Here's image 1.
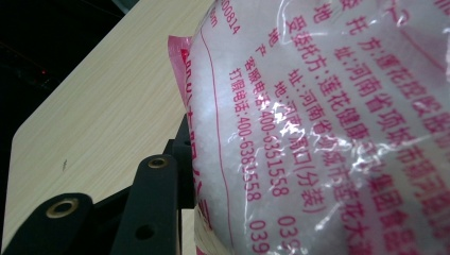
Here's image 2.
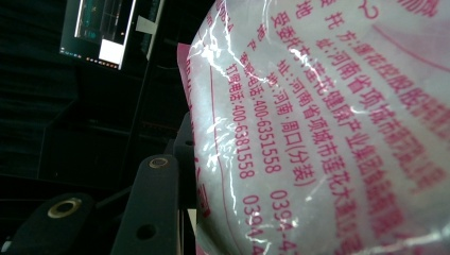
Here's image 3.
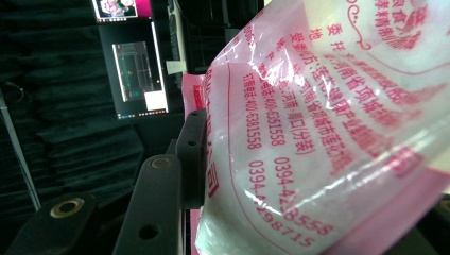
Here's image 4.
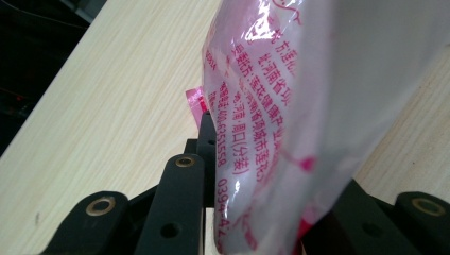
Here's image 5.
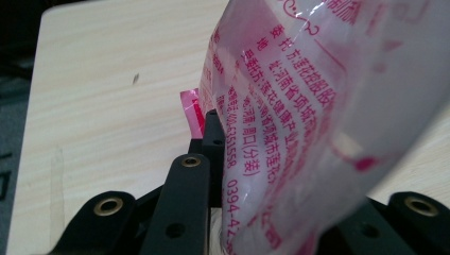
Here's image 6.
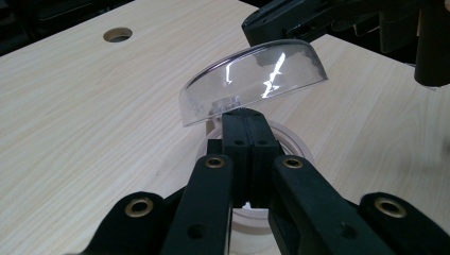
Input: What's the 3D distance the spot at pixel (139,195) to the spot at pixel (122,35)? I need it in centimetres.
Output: Around 42.5 centimetres.
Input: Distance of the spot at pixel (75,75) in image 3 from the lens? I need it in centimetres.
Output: It's about 229.6 centimetres away.
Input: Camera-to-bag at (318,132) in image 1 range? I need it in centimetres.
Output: It's roughly 6.1 centimetres from the lens.
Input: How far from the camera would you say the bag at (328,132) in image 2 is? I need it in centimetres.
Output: 7.3 centimetres, roughly.
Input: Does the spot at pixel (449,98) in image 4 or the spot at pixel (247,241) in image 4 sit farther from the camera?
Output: It's the spot at pixel (449,98) in image 4.
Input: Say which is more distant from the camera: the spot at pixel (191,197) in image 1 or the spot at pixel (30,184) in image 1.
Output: The spot at pixel (30,184) in image 1 is deeper.
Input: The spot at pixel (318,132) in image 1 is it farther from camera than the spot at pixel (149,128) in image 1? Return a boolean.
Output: false
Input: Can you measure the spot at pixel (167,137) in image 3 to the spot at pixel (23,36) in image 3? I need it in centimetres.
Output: Close to 160.5 centimetres.
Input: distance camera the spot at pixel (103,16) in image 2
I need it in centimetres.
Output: The camera is 178.0 centimetres from the spot at pixel (103,16) in image 2.
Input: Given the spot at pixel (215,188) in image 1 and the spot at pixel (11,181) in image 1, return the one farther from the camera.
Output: The spot at pixel (11,181) in image 1 is deeper.
